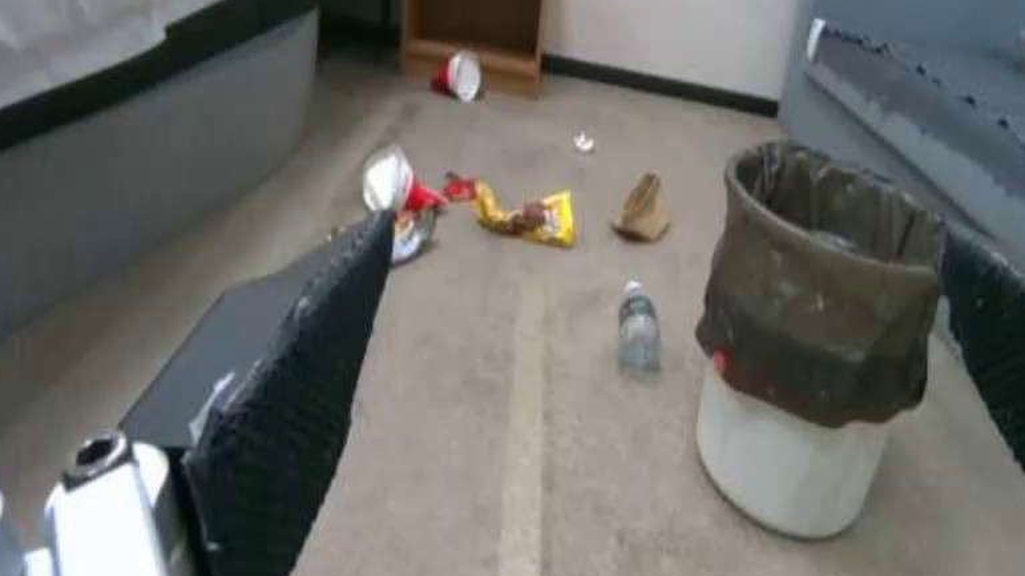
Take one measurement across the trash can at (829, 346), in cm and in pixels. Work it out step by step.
Actual size ≈ 21.7 cm
Edge pixels: (699, 322), (927, 364)
Size in the image = √((927 − 699)² + (364 − 322)²) = 232 px
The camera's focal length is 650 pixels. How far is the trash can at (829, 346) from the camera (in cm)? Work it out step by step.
Depth = focal length × actual size ÷ size in the image = 650 × 21.7 ÷ 232 = 60.8 cm
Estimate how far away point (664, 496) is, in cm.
68.8
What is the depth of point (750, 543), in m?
0.66
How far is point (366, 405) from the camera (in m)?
0.71
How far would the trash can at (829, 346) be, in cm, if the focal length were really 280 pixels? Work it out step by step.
Depth = focal length × actual size ÷ size in the image = 280 × 21.7 ÷ 232 = 26.2 cm
